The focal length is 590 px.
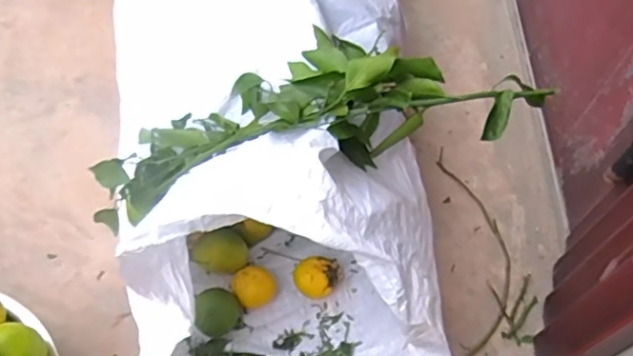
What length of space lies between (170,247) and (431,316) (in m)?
0.274

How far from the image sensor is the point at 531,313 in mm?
780

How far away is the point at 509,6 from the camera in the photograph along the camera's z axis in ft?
3.562

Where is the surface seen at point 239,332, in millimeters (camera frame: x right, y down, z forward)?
(-97, 195, 739)

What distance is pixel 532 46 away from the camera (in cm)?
96.7

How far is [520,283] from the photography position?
0.802 m

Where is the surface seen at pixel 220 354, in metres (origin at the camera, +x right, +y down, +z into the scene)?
(-0.117, 0.216, 0.717)

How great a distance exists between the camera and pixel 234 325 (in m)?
0.735

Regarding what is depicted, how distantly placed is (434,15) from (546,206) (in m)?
0.434

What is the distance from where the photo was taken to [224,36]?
744mm

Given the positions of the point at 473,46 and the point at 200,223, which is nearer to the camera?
the point at 200,223

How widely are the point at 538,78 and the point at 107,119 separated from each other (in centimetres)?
68.8

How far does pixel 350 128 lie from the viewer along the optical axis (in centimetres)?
59.4

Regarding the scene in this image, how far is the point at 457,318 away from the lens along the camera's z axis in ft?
2.539

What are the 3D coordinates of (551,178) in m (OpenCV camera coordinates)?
(0.349, 0.001, 0.870)

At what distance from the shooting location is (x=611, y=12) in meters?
0.735

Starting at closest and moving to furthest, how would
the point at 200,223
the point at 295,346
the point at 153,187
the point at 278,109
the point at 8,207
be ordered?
the point at 200,223, the point at 278,109, the point at 153,187, the point at 295,346, the point at 8,207

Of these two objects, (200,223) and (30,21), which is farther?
(30,21)

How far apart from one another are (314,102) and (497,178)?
42.5cm

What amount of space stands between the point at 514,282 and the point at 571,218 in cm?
12.3

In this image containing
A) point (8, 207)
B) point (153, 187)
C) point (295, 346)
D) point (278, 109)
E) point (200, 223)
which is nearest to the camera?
point (200, 223)

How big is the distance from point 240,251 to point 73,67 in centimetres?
46.7

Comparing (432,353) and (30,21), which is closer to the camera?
(432,353)
